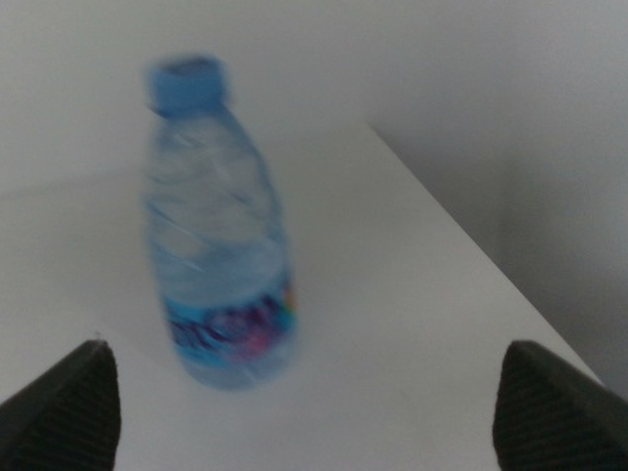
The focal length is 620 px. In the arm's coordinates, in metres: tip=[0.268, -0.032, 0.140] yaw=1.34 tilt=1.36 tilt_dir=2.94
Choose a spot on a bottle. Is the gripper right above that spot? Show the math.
Bottle: at (218, 236)
Spot straight below the gripper: below the image
Gap right in the image ≈ -0.037 m
Gap up in the image ≈ 0.141 m
Image right, in the arm's axes = (cos(yaw), sin(yaw)) = (cos(1.34), sin(1.34)) = (0.229, 0.973)
Image up, in the arm's axes = (-sin(yaw), cos(yaw)) = (-0.973, 0.229)
Move = gap right · image right + gap up · image up = -0.037 · (0.229, 0.973) + 0.141 · (-0.973, 0.229) = (-0.146, -0.004) m
Goal = tip + move = (0.268, -0.032) + (-0.146, -0.004) = (0.122, -0.036) m
Distance to move = √((-0.146)² + (-0.004)²) = 0.146 m
Lined up (within 0.02 m)? 0.146 ≥ 0.02, so no
